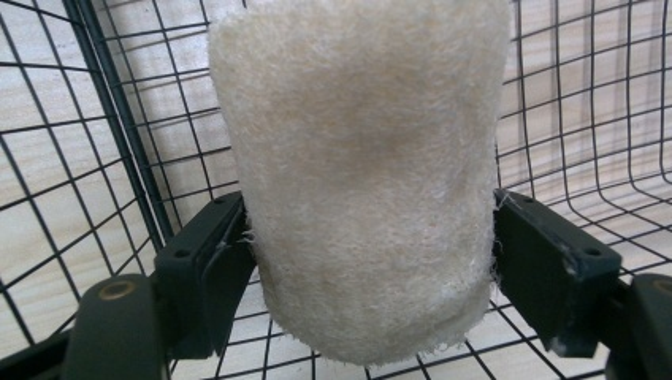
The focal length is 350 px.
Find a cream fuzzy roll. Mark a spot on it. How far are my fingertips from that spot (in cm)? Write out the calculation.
Where the fingertips would meet: pixel (365, 213), depth ≈ 11.4 cm
Cream fuzzy roll: pixel (357, 83), depth ≈ 4.8 cm
Ahead = object depth - fingertip depth = 4.8 - 11.4 = -6.6 cm
Right of the fingertips ≈ -0.7 cm
Down from the fingertips ≈ -2.2 cm
Total distance = √(ahead² + right² + down²) = √((-6.6)² + (-0.7)² + (-2.2)²) = 7.0 cm
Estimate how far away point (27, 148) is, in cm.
11.2
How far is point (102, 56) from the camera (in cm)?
10.3
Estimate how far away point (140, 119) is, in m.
0.114
